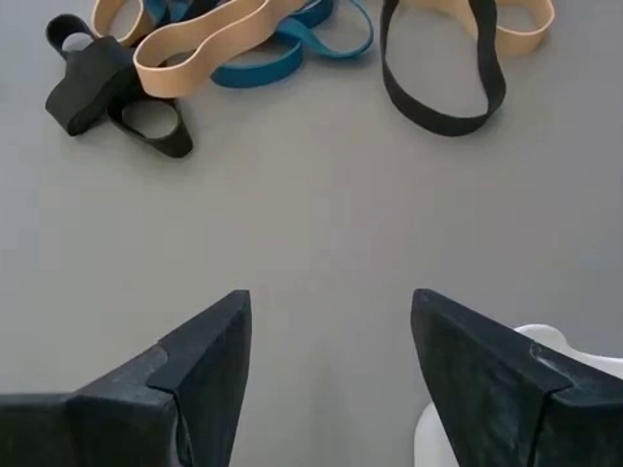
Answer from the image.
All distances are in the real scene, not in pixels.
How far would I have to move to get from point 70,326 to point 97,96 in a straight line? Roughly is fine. 0.12 metres
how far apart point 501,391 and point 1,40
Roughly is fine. 0.33 metres
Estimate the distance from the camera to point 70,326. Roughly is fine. 0.18 metres
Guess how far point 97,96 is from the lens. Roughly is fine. 0.22 metres
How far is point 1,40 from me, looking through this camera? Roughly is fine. 0.25 metres
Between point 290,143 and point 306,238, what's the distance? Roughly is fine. 0.06 metres
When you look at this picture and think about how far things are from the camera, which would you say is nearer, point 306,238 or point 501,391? point 501,391
